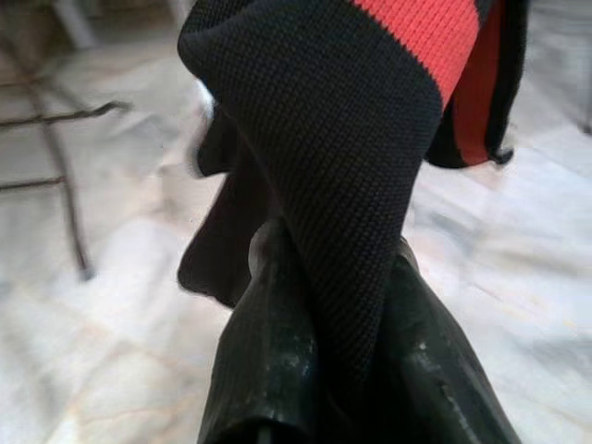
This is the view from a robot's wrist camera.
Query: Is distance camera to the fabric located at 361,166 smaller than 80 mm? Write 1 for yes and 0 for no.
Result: 1
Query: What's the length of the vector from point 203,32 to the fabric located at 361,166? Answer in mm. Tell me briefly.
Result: Point 203,32 and the fabric located at 361,166 sit about 38 mm from each other.
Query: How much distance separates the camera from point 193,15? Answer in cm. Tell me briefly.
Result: In camera coordinates, point 193,15 has a depth of 7.1 cm.
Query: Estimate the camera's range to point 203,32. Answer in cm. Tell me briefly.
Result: The estimated depth of point 203,32 from the camera is 6.6 cm.
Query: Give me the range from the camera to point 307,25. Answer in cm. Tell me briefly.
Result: The camera is separated from point 307,25 by 5.8 cm.
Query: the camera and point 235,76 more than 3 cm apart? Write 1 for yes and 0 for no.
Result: 1
